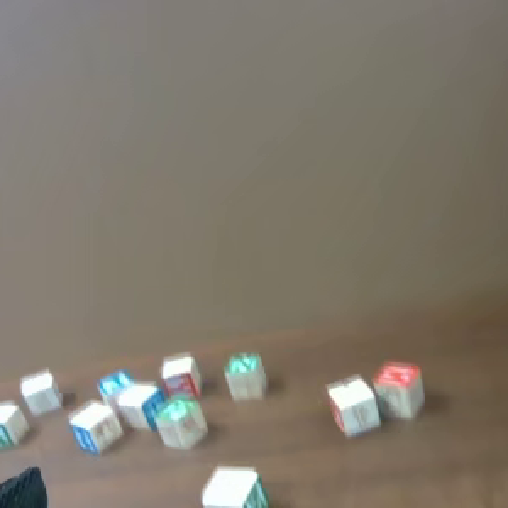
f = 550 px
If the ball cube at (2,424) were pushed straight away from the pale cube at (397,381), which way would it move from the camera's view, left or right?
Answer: left
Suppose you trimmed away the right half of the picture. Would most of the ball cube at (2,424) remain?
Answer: yes
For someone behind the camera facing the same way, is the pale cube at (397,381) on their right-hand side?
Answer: yes
